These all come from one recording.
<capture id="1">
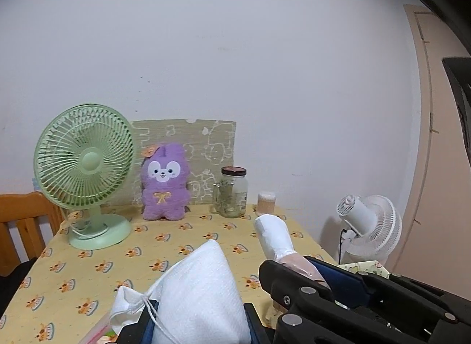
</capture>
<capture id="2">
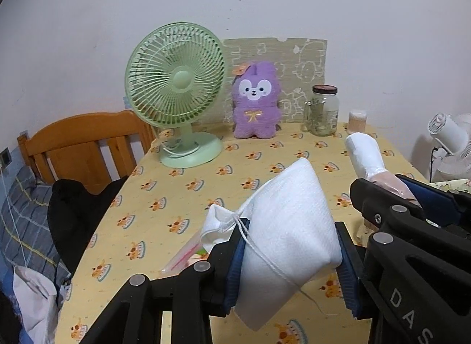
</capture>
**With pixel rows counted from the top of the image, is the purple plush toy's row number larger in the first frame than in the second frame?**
yes

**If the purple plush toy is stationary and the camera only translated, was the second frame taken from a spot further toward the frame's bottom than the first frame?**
yes

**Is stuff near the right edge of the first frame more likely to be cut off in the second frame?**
yes

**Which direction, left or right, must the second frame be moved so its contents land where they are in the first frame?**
left

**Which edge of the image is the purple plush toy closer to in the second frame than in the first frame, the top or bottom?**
top

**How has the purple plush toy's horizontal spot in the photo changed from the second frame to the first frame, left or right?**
left

